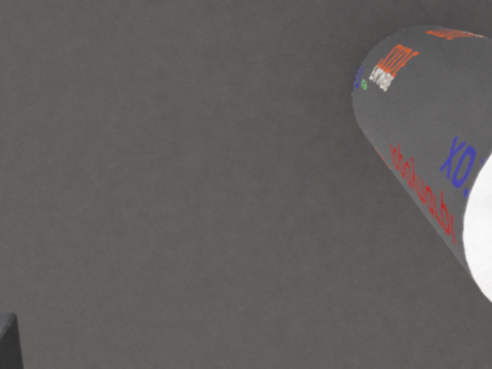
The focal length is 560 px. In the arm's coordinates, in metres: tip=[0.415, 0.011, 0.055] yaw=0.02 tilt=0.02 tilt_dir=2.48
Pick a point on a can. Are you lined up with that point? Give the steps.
Can: at (472, 153)
Where the gripper would land: (265, 134)
Offset right in the picture ≈ 0.036 m
Offset up in the picture ≈ 0.031 m, after correcting for the viewing angle (in raw pixels, the point is below the landing spot)
Picture right, in the arm's axes = (cos(yaw), sin(yaw)) = (cos(0.02), sin(0.02)) = (1.000, 0.020)
Picture up, in the arm's axes = (-sin(yaw), cos(yaw)) = (-0.020, 1.000)
Move = offset right · picture right + offset up · picture up = 0.036 · (1.000, 0.020) + 0.031 · (-0.020, 1.000) = (0.035, 0.032) m
New position = tip + move = (0.415, 0.011) + (0.035, 0.032) = (0.450, 0.043) m
Length of the move = √(0.035² + 0.032²) = 0.047 m
Lined up (within 0.02 m)? 0.047 ≥ 0.02, so no
